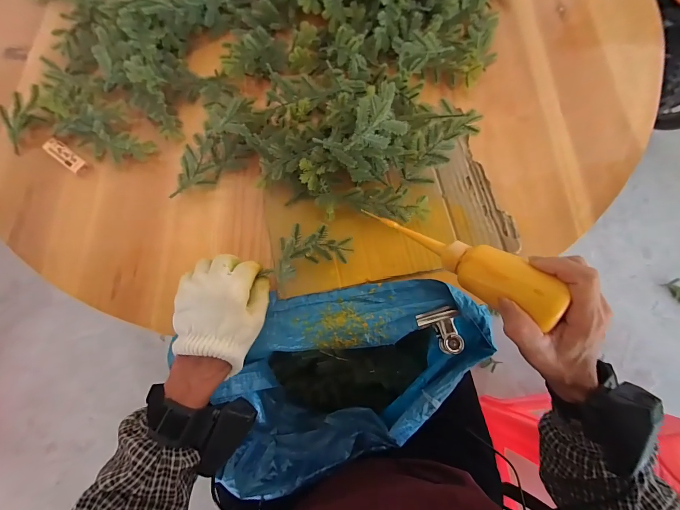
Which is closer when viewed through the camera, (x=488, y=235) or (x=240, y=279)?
(x=240, y=279)

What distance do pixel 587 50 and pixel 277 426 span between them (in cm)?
74.5

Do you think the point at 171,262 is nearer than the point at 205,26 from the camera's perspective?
Yes

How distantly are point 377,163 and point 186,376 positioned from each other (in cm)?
31.0

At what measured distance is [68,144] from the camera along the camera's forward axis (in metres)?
0.480

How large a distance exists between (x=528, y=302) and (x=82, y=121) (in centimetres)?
61.9

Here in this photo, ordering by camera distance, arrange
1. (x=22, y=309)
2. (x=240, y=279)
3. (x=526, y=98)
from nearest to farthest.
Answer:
(x=240, y=279), (x=526, y=98), (x=22, y=309)

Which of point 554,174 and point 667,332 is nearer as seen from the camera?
point 554,174

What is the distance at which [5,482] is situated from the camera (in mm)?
1018

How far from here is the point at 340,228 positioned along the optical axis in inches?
16.34

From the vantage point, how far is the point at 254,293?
34.8cm

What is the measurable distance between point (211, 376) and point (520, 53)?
61.2cm

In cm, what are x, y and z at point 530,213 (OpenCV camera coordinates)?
(24.9, -5.4, 42.2)

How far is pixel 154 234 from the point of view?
431 millimetres

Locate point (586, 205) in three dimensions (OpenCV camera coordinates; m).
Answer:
(0.320, -0.064, 0.418)

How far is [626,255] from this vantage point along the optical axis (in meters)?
1.242

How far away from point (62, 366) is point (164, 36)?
1261 mm

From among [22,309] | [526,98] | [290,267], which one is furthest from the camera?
[22,309]

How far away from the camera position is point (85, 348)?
1232 mm

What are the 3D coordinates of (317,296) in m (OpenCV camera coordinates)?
(-0.028, 0.052, 0.395)

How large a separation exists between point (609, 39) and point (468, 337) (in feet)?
1.645

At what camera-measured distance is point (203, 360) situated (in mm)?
307

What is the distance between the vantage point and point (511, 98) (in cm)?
46.7
